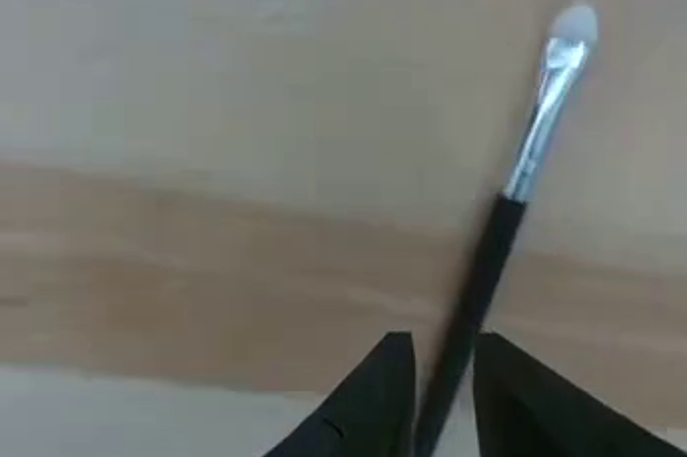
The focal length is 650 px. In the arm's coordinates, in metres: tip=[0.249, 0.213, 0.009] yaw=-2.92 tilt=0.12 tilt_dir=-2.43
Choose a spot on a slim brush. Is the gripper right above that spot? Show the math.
Slim brush: pixel (510, 210)
Spot straight below the gripper: (419, 297)
Gap right in the image ≈ 0.017 m
Gap up in the image ≈ 0.018 m
Image right, in the arm's axes = (cos(yaw), sin(yaw)) = (cos(-2.92), sin(-2.92)) = (-0.976, -0.220)
Image up, in the arm's axes = (-sin(yaw), cos(yaw)) = (0.220, -0.976)
Move = gap right × image right + gap up × image up = 0.017 × (-0.976, -0.220) + 0.018 × (0.220, -0.976) = (-0.013, -0.021) m
Target = tip + move = (0.249, 0.213) + (-0.013, -0.021) = (0.236, 0.192) m
Distance to move = √((-0.013)² + (-0.021)²) = 0.025 m
Lined up (within 0.02 m)? 0.025 ≥ 0.02, so no
